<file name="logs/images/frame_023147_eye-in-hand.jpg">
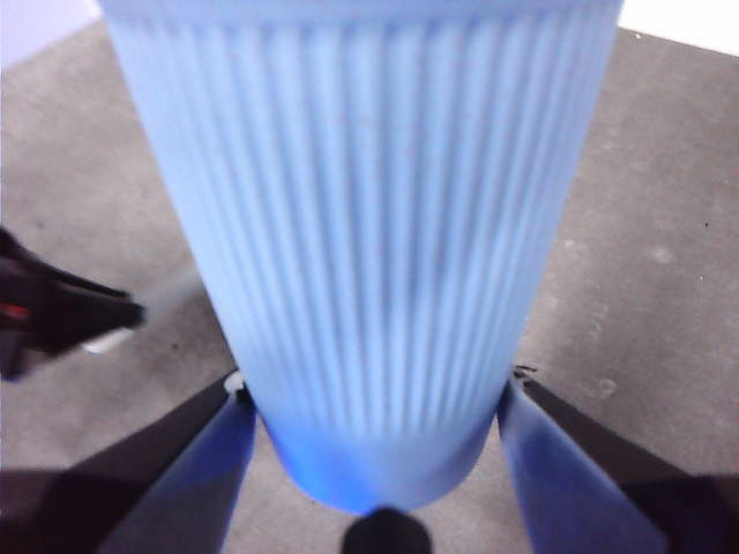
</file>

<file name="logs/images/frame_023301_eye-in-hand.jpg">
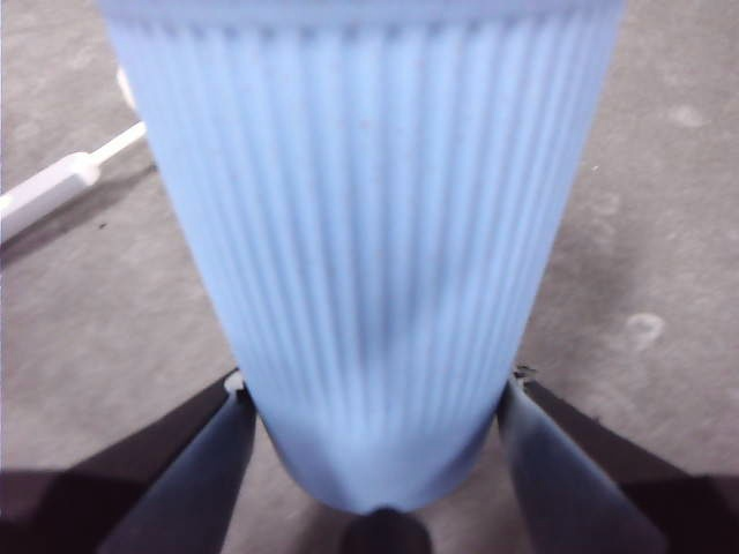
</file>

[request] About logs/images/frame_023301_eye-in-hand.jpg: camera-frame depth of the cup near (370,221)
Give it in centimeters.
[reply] about 6.3 centimeters
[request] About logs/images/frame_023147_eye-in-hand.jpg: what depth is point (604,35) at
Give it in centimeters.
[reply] about 6.1 centimeters
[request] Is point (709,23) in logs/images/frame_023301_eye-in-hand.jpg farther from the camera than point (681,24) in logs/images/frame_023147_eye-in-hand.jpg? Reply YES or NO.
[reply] NO
